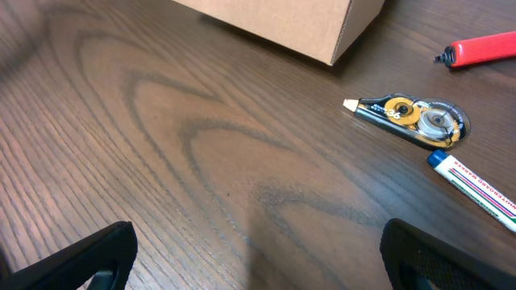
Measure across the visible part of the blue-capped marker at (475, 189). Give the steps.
Physical size ≈ 1.5 cm
Opposite edges: (470, 197), (483, 180)
Size in the image = √((483 − 470)² + (197 − 180)²) = 21 px
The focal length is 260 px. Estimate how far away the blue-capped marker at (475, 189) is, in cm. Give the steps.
Distance from the camera = focal length × physical size / size in the image = 260 × 1.5 / 21 = 18.6 cm
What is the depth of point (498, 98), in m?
0.238
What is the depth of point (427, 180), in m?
0.200
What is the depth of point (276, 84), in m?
0.258
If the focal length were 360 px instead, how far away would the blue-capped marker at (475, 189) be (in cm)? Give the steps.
Distance from the camera = focal length × physical size / size in the image = 360 × 1.5 / 21 = 25.7 cm
